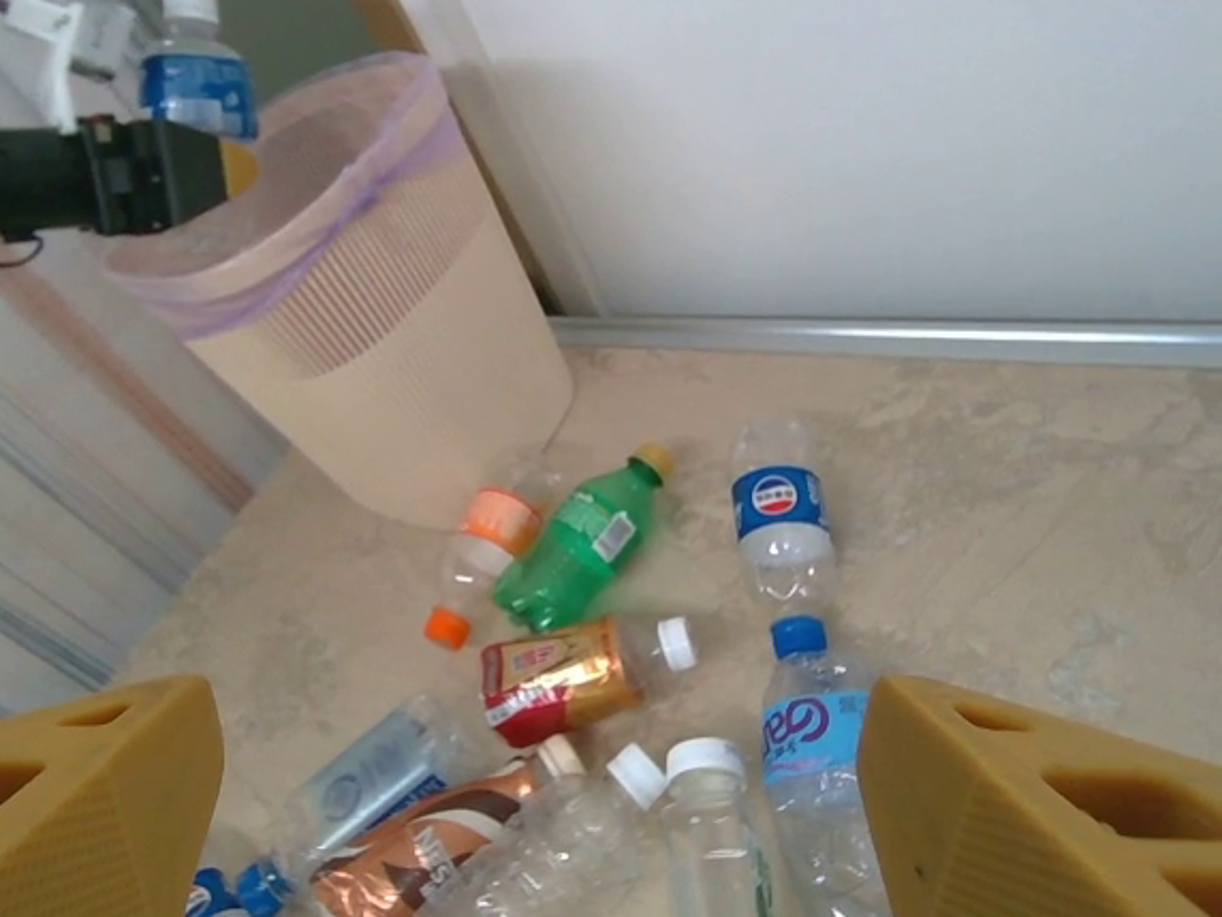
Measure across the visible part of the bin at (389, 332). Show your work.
Physical size ≈ 23.5 cm
Edge pixels: (257, 409), (493, 198)
Size in pixels = sqrt((493 - 257)^2 + (409 - 198)^2) = 317 px
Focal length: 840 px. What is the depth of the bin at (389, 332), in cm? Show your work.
Depth = focal length * physical size / size in pixels = 840 * 23.5 / 317 = 62.3 cm
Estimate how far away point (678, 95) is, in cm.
67.1
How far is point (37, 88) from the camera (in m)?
0.738
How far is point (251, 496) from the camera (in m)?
0.943
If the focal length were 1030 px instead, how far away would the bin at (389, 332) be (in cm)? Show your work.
Depth = focal length * physical size / size in pixels = 1030 * 23.5 / 317 = 76.4 cm
